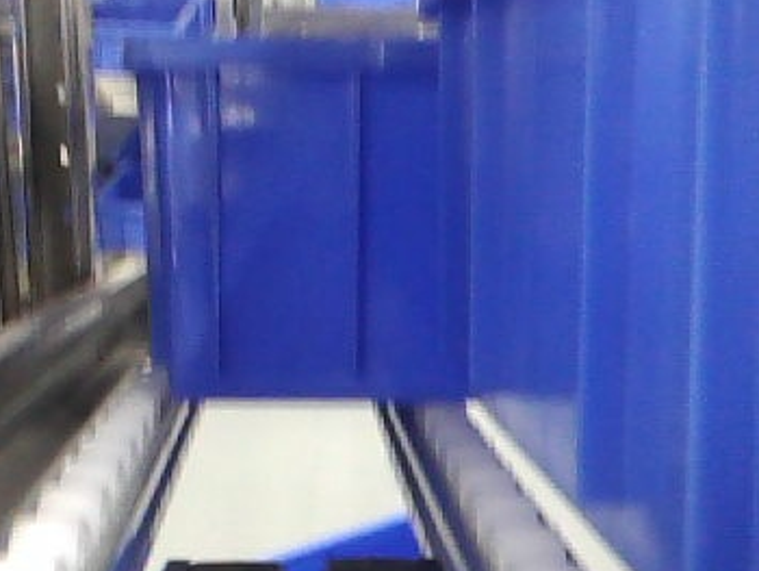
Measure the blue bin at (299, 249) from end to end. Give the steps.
Actual size ~ 17.2 cm
Edge pixels: (294, 42), (304, 396)
Size in pixels = sqrt((304 - 294)**2 + (396 - 42)**2) = 354 px
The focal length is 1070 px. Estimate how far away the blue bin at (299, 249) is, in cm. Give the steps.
Depth = focal length * actual size / size in pixels = 1070 * 17.2 / 354 = 52.0 cm
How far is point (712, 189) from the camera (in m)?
0.20
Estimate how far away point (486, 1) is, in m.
0.42
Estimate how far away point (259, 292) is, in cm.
52.7
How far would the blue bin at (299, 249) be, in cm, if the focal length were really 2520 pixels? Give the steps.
Depth = focal length * actual size / size in pixels = 2520 * 17.2 / 354 = 122.4 cm
